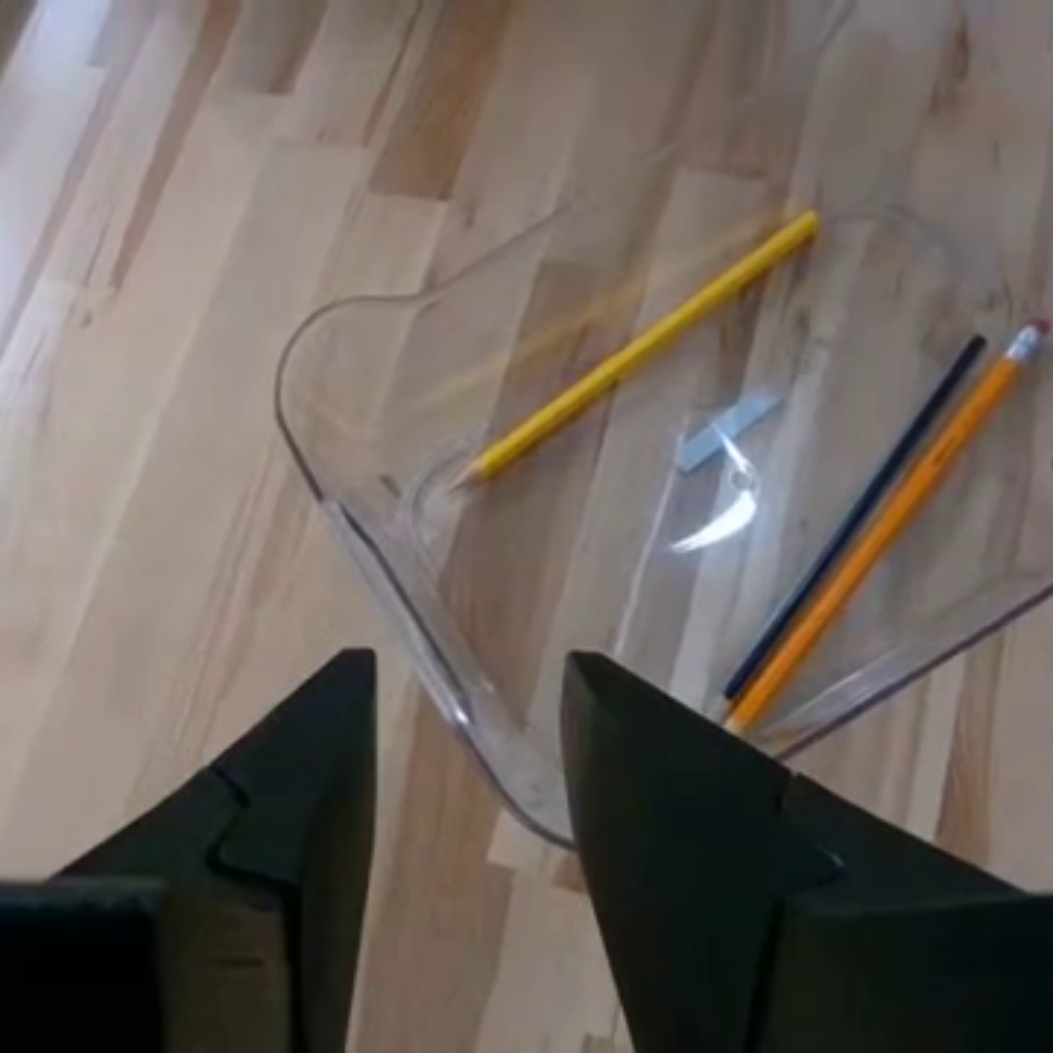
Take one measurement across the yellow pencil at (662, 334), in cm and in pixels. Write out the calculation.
Physical size ≈ 16.8 cm
Edge pixels: (464, 481), (817, 220)
Size in pixels = sqrt((817 - 464)^2 + (481 - 220)^2) = 439 px
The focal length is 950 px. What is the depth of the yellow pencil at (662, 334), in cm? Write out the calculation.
Depth = focal length * physical size / size in pixels = 950 * 16.8 / 439 = 36.4 cm
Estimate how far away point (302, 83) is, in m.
0.439
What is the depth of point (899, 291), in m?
0.352
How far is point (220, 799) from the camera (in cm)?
7.0
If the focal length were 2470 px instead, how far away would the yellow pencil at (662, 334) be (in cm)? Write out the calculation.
Depth = focal length * physical size / size in pixels = 2470 * 16.8 / 439 = 94.5 cm
